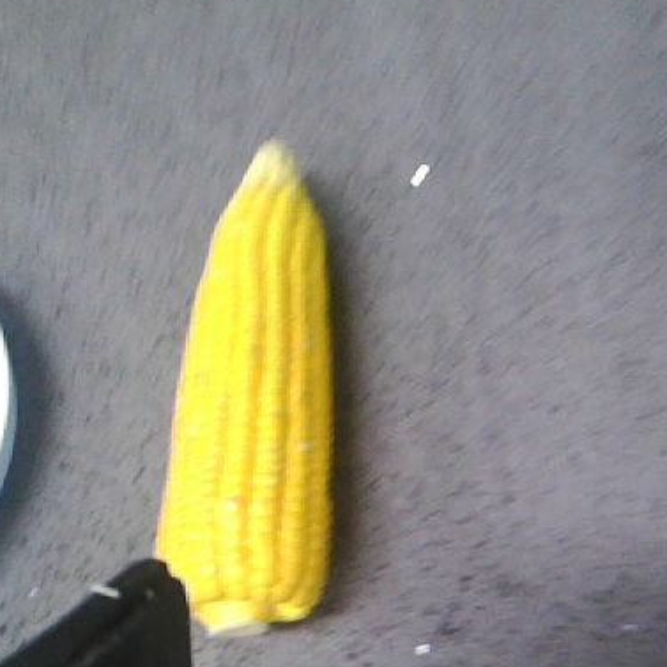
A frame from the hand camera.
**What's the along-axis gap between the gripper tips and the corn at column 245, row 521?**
approx. 4.8 inches

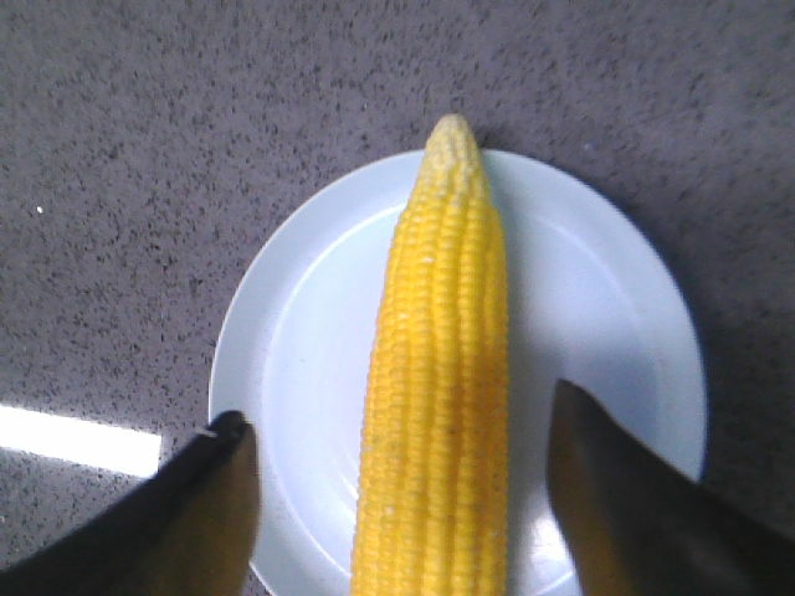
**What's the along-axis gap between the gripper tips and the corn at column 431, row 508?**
approx. 1.9 inches

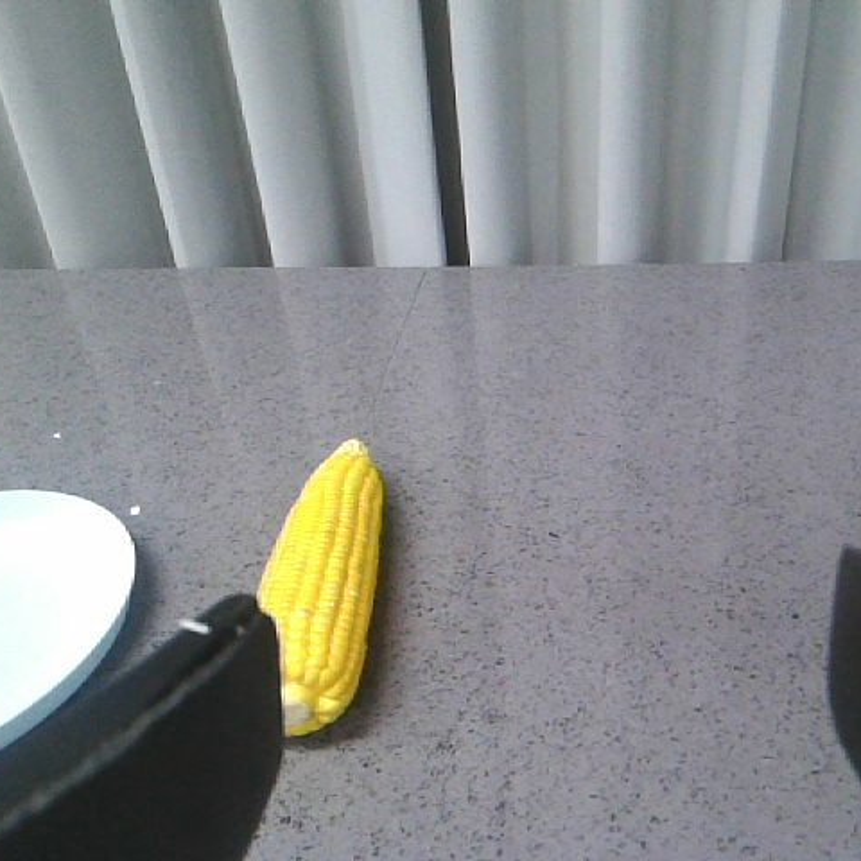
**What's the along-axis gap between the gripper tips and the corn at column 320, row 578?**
approx. 8.9 inches

